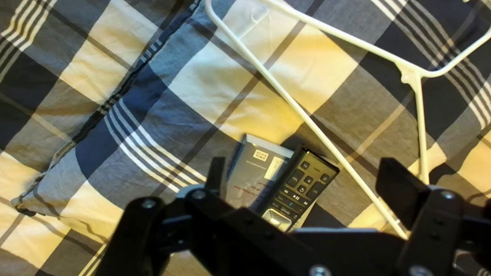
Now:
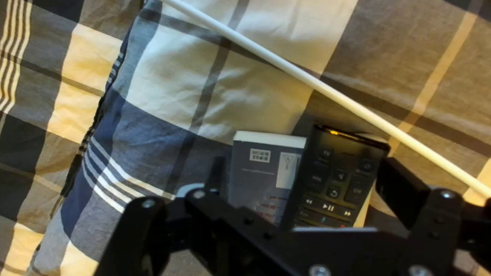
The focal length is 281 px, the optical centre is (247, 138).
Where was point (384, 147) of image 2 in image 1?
[336, 169]
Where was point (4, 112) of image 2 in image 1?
[19, 49]
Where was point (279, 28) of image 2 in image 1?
[295, 79]
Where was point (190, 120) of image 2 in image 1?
[216, 118]
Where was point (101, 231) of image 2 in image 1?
[120, 179]
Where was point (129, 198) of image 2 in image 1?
[151, 161]
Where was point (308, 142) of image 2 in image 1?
[294, 155]
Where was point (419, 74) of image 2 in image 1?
[366, 131]
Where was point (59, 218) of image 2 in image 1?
[74, 160]
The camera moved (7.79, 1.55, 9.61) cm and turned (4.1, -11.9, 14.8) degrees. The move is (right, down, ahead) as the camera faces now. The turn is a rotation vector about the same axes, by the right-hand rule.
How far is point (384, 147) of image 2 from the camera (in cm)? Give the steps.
Match in image 1: (336, 169)
Lens distortion: small
Without the rotation = (336, 169) rotated by (-4.1, 11.9, -14.8) degrees = (415, 159)
Shift in x = 415 − 384 = 31 px
Pixels from centre = 415 − 247 = 168 px
Depth = (focal length × move right − pixels from centre × move ahead) / shift = (281 × 7.79 − 168 × 9.61) / 31 = (2188.99 − 1614.48) / 31 = 574.51 / 31 = 18.5 cm
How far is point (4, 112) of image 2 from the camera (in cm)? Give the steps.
Match in image 1: (19, 49)
Lens distortion: small
Without the rotation = (19, 49) rotated by (-4.1, 11.9, -14.8) degrees = (94, 126)
Shift in x = 94 − 4 = 90 px
Pixels from centre = 94 − 247 = -153 px
Depth = (focal length × move right − pixels from centre × move ahead) / shift = (281 × 7.79 − (-153) × 9.61) / 90 = (2188.99 − (-1470.33)) / 90 = 3659.32 / 90 = 40.7 cm
